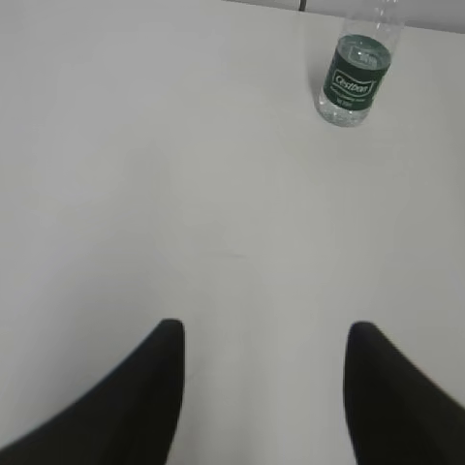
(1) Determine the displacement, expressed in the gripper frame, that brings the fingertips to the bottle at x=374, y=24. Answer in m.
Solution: right by 0.102, up by 0.082, forward by 0.391
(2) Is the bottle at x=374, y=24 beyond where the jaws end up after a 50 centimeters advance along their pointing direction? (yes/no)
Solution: no
